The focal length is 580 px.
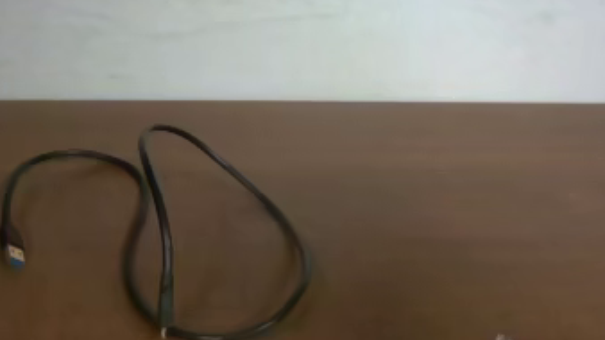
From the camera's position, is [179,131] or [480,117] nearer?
[179,131]

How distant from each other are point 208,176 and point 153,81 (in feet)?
0.570

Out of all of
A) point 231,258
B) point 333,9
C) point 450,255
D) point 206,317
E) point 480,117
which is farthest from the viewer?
point 480,117

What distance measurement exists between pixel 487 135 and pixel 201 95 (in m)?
0.300

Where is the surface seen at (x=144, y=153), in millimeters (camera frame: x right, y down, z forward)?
(-142, -15, 506)

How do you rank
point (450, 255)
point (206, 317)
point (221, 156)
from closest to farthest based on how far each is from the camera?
point (206, 317) → point (450, 255) → point (221, 156)

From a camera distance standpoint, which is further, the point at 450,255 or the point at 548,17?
the point at 548,17

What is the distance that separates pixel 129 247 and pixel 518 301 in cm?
26.0

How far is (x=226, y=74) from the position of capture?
0.620 metres

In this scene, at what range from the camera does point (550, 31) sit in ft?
2.194

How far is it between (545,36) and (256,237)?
431 millimetres

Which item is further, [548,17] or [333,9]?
[548,17]

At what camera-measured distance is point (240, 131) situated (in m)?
0.568

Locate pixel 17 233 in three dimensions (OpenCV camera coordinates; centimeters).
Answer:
(-20.1, 4.5, 38.7)

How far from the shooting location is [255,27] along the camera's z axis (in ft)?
1.975

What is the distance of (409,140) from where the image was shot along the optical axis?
0.589 meters

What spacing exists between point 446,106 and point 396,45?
0.093 m

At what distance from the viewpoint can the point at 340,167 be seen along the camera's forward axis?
0.527 m

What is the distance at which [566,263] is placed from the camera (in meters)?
0.437

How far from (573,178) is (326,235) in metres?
0.258

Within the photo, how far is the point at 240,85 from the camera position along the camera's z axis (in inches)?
24.74

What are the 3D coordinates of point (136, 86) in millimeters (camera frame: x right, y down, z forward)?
(-178, -89, 607)

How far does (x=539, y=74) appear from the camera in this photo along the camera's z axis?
2.274ft
